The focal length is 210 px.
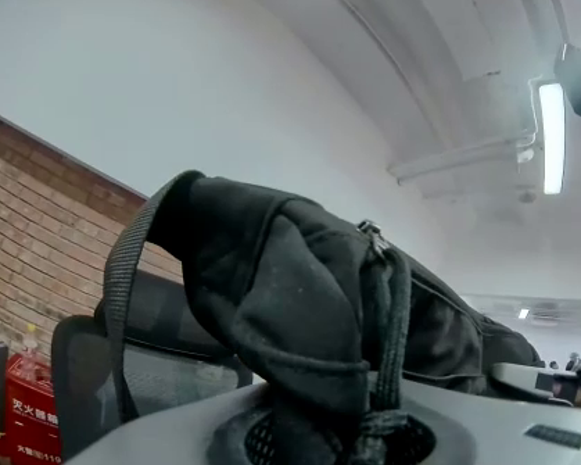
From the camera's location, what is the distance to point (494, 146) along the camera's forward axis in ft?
3.721

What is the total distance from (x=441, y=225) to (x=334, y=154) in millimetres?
2159

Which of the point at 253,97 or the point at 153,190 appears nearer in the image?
the point at 153,190

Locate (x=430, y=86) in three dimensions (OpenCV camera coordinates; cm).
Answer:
(112.2, -131.6, 142.6)

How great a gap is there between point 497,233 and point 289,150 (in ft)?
9.789

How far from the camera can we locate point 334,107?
1529 millimetres

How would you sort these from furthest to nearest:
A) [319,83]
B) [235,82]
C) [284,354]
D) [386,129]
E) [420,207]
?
[420,207] → [386,129] → [319,83] → [235,82] → [284,354]

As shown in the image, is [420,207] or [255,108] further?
[420,207]

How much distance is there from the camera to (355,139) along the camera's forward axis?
5.332 feet

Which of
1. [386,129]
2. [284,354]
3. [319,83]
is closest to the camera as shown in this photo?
[284,354]

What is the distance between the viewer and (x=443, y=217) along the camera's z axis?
2.427m

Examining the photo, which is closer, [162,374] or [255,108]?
[162,374]

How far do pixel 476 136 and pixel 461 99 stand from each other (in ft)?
1.394

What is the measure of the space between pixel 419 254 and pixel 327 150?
158.1 centimetres

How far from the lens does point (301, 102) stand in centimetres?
135.2

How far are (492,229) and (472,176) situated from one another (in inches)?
45.04

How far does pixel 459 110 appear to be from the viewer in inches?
56.75

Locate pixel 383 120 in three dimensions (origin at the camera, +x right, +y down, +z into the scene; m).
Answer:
(0.815, -1.074, 1.762)

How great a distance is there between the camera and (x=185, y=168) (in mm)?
939

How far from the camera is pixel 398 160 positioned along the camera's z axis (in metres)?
1.994

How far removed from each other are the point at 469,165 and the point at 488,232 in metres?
1.570

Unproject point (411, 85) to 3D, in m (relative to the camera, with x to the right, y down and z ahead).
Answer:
(0.920, -1.258, 1.420)

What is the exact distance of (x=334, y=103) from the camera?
1.534 m
